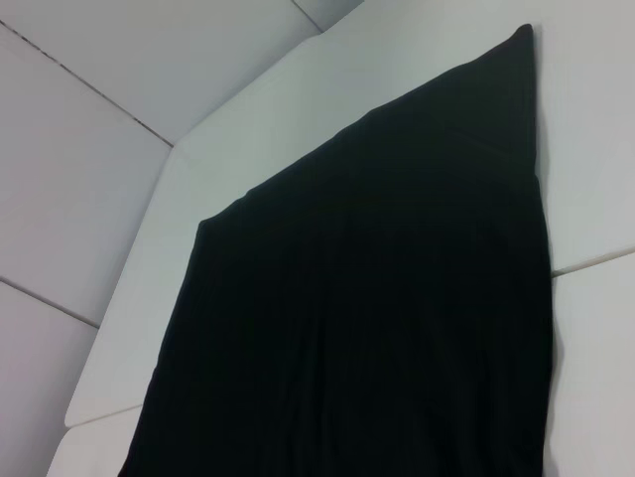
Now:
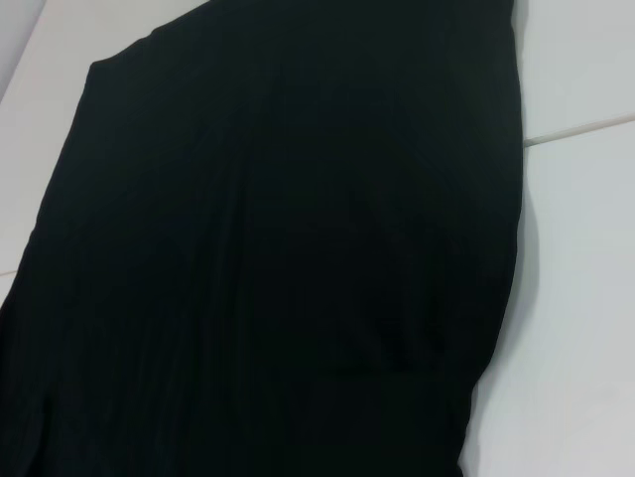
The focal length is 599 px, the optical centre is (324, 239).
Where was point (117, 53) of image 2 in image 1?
[220, 212]
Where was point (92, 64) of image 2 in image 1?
[201, 222]
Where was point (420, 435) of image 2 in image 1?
out of view
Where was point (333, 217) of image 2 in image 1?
[398, 346]
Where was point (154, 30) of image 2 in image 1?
[248, 191]
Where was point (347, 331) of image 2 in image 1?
[415, 451]
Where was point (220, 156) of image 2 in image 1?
[304, 296]
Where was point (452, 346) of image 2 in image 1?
[504, 461]
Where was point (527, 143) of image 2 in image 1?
[555, 274]
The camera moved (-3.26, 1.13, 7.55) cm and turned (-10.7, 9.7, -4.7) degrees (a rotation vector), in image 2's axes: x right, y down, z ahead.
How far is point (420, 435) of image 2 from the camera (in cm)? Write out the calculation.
Match in image 1: out of view, so can't triangulate
Depth by eye ≈ 30.6 cm
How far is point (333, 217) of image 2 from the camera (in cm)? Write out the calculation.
Match in image 1: (398, 346)
Lens distortion: small
Corrected for the turn = (398, 346) rotated by (10.7, -9.7, 4.7) degrees = (291, 234)
Disparity in x = 291 - 333 = -42 px
Pixels from centre = 291 - 324 = -33 px
Depth = (focal length · move right - pixels from centre · move ahead) / disparity = (599 · (-3.26) - (-33) · 7.55) / (-42) = (-1952.74 - (-249.15)) / (-42) = -1703.59 / (-42) = 40.6 cm
